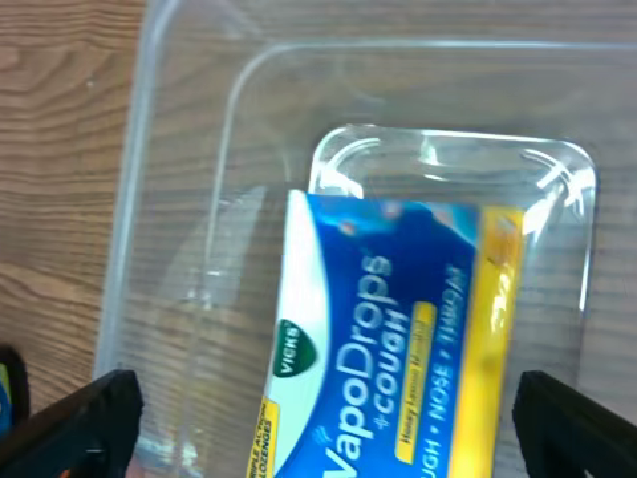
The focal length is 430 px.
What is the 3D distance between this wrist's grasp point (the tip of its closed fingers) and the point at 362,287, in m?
0.051

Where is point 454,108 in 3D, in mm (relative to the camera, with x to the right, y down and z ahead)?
(55, -53, 174)

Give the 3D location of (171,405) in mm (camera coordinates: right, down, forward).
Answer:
(-71, 80, 208)

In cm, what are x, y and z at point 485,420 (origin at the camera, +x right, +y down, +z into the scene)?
(5.2, 5.6, 13.3)

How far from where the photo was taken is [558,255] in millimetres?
160

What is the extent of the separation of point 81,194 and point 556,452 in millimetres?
235

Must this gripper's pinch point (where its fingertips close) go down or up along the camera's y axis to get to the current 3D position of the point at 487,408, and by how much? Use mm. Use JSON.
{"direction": "down", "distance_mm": 18}

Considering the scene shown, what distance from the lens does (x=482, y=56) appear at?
0.171 m

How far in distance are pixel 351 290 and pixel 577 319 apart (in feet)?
0.289

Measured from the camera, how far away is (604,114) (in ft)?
0.518

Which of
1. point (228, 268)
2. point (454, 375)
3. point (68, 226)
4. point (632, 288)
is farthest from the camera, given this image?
point (68, 226)

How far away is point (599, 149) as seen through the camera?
0.158m

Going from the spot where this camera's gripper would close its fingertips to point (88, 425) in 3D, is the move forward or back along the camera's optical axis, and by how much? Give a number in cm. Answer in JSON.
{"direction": "back", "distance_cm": 1.9}

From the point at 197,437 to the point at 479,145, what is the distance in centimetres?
18.2

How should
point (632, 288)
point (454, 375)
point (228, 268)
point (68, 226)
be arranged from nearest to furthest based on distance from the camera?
point (454, 375) → point (632, 288) → point (228, 268) → point (68, 226)

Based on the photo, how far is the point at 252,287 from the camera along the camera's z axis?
0.197 m

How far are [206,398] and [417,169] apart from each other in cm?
14.2

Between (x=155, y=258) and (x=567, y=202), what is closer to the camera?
(x=567, y=202)

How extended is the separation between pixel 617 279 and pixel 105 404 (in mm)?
167

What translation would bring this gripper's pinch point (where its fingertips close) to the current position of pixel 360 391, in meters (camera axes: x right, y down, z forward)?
(0.013, 0.015, 0.045)

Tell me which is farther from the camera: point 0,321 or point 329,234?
point 0,321

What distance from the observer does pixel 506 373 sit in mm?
165

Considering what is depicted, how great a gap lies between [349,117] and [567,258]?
0.103 meters

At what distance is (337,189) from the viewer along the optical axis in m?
0.187

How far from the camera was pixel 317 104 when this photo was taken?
7.52 inches

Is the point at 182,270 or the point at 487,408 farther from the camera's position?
the point at 182,270

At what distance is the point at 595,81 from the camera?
15.9cm
